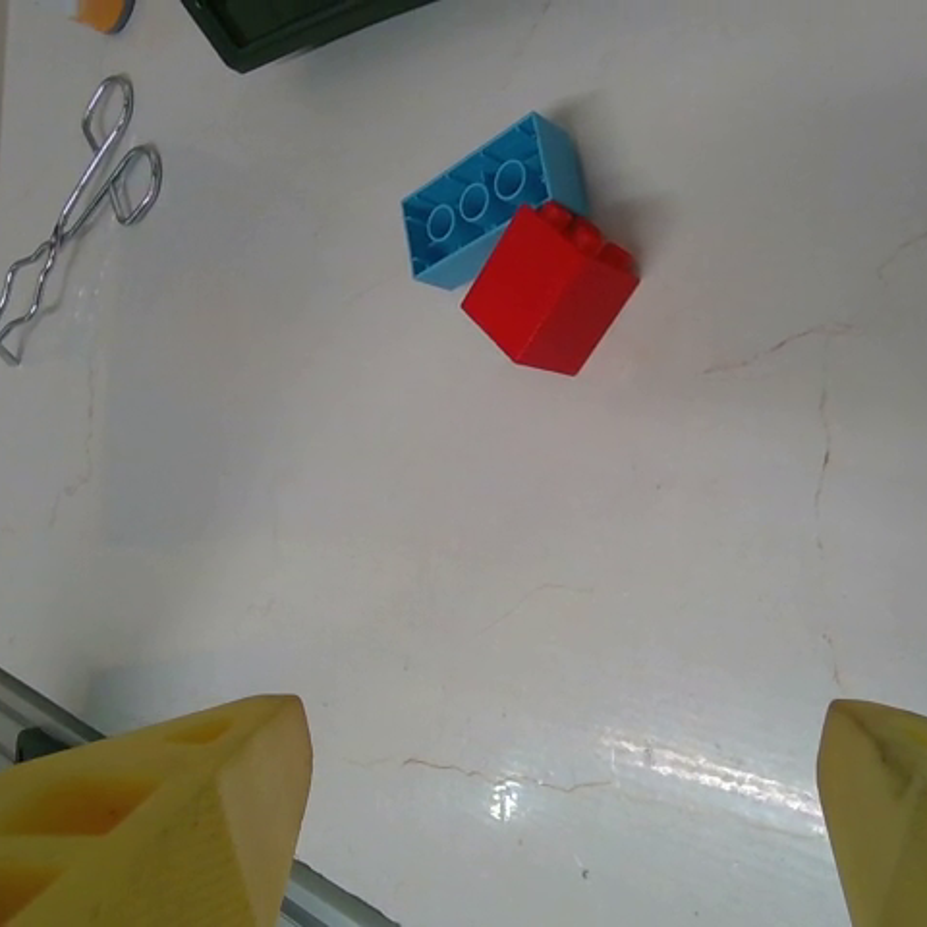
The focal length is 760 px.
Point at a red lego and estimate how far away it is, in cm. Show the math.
Position in the image: (555, 284)
Endpoints: (506, 355), (592, 226)
Apparent size = √((592 − 506)² + (355 − 226)²) = 155 px
True size ≈ 4.6 cm
Depth = focal length × true size / apparent size = 760 × 4.6 / 155 = 22.6 cm
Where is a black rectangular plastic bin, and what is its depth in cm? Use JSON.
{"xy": [252, 33], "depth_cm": 31.9}
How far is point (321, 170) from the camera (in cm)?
34.2
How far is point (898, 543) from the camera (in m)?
0.191
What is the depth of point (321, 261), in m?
0.339
